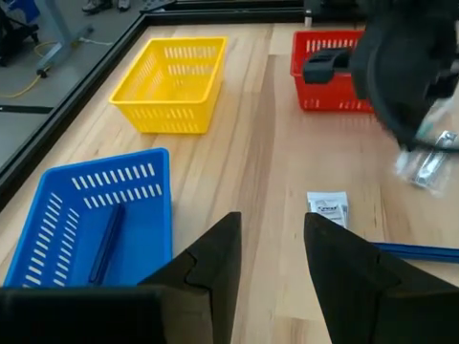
Tell me how much farther the gripper must advance to line up with the yellow basket located at (177, 43). [centimeters] Round it. 37
Determine the left-right offset of the blue basket located at (81, 177) from the fingertips. [centimeters] Round it. 16 left
In the gripper frame, how far must I translate up or down so I'm aligned with the yellow basket located at (177, 43), in centimeters? Round it. 8 up
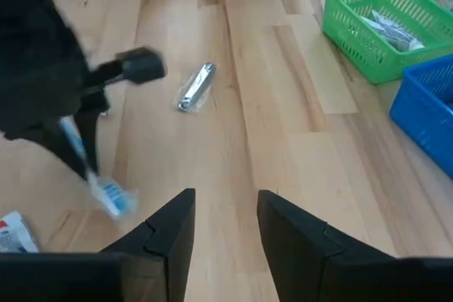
Tell me how much farther the gripper must advance to line up with the brush located at (95, 181). [centimeters] Round it. 13
Determine the left-right offset of the small shiny silver tube located at (196, 85) from the fingertips. [centimeters] Round it. 2 left
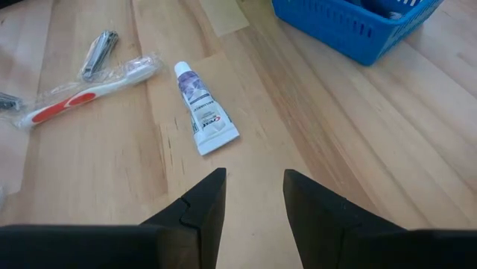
Tell me how much farther the gripper must advance to line up with the red-and-white toothbrush located at (83, 94). [centimeters] Round it. 16
Determine the left-right offset of the red-and-white toothbrush located at (83, 94) from the fingertips. [centimeters] Round it. 18 left
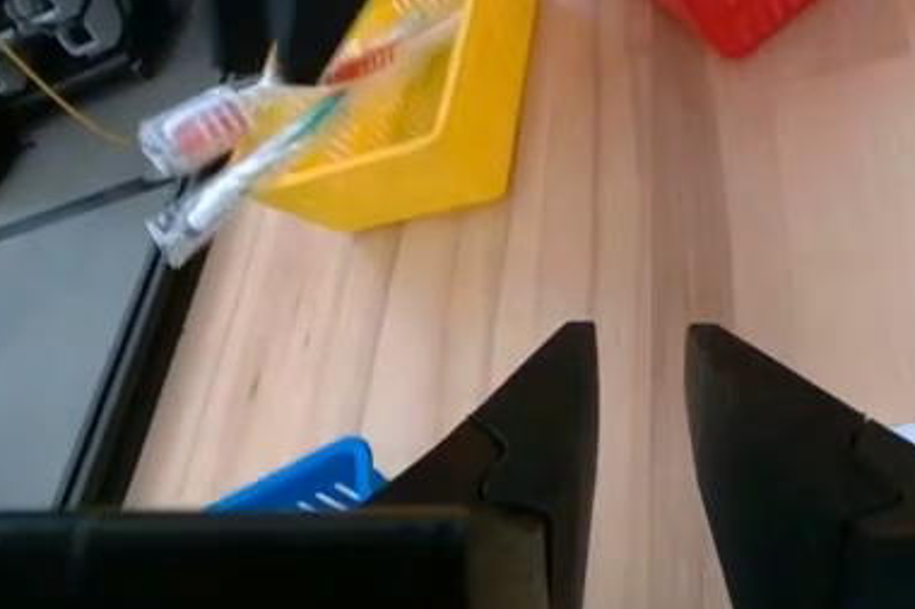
Tell me how much farther the gripper must advance to line up with the wrapped toothbrush located at (232, 184). [centimeters] Round it. 18
Determine the left-right offset of the wrapped toothbrush located at (232, 184) from the fingertips. [centimeters] Round it. 14 left
